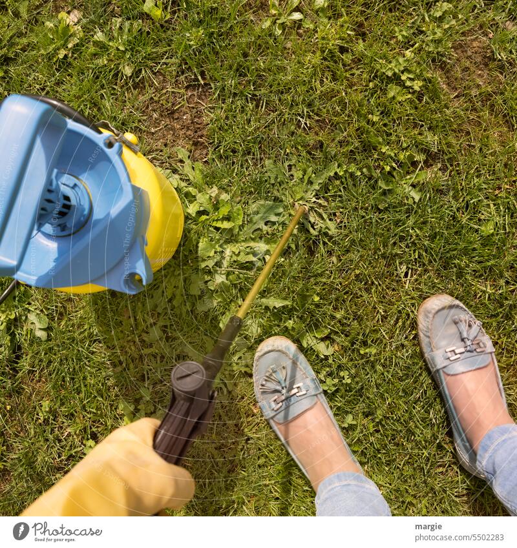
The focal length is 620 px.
Relative to the camera, the spot at pixel (x=178, y=443) sits at a depth of sixty-two centimetres.
In this photo, of the shoe metal buckle at (x=461, y=350) and the yellow rubber glove at (x=118, y=479), the one closer to the camera is the yellow rubber glove.
Seen from the camera, the yellow plastic base at (x=158, y=214) lies at a depth of sixty-six centimetres.
The camera's distance to the black hose at (x=66, y=111) comes out to sixty-seven centimetres.
Of the spot at pixel (x=13, y=248) and the spot at pixel (x=344, y=184), the more remote from the camera is the spot at pixel (x=344, y=184).
The camera's distance to the blue denim trouser cuff at (x=349, y=496) comes out to seventy-six centimetres.
As the crow flies, the shoe metal buckle at (x=461, y=350) to the black hose at (x=66, y=111) is fifty-six centimetres.
